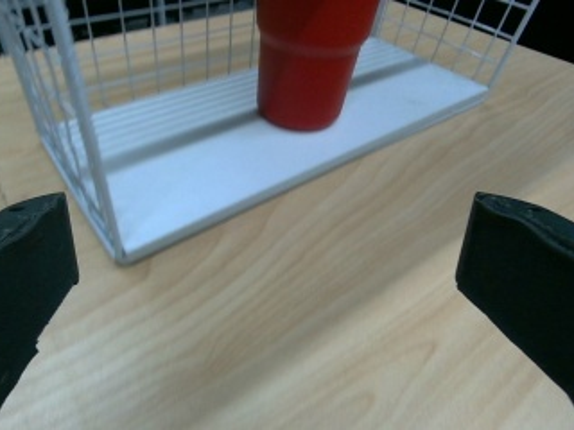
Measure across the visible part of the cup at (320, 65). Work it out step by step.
True size: about 7.0 cm
Opposite edges: (259, 65), (354, 65)
Size in the image = 354 - 259 = 95 px
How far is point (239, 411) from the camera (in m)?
0.179
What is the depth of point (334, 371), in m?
0.194
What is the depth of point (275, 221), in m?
0.265
